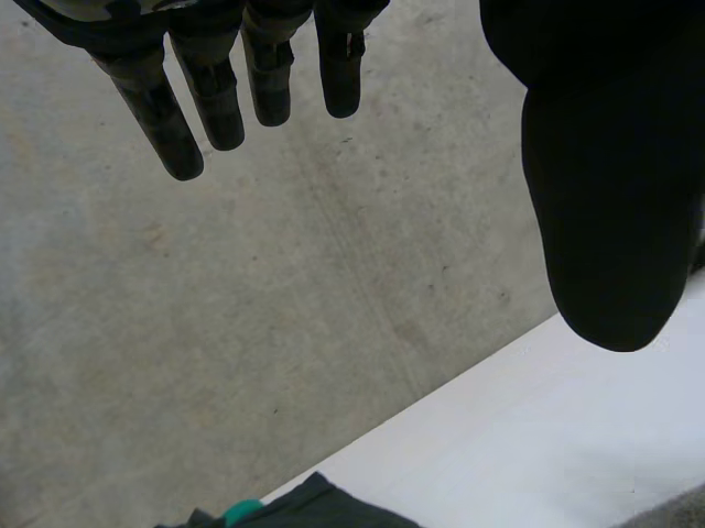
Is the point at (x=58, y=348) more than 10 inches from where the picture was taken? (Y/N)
Y
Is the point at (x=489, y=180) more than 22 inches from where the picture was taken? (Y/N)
Y
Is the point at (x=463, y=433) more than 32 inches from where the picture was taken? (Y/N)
N
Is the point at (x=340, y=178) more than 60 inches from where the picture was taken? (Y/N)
N
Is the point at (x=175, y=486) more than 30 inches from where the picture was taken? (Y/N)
N
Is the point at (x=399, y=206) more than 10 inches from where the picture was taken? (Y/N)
Y
